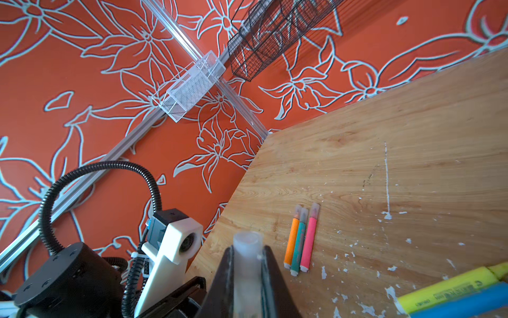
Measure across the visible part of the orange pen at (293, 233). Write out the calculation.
Actual span ≈ 13.4 cm
Edges: (286, 268), (299, 205)
Apparent span = √((299 - 286)² + (268 - 205)²) = 64 px
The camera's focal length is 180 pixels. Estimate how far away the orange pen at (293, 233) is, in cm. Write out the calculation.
Depth = focal length · actual span / apparent span = 180 · 13.4 / 64 = 37.7 cm
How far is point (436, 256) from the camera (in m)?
0.23
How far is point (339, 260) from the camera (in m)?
0.30
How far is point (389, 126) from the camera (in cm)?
41.2
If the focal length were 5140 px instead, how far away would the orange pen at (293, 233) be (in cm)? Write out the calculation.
Depth = focal length · actual span / apparent span = 5140 · 13.4 / 64 = 1076.2 cm
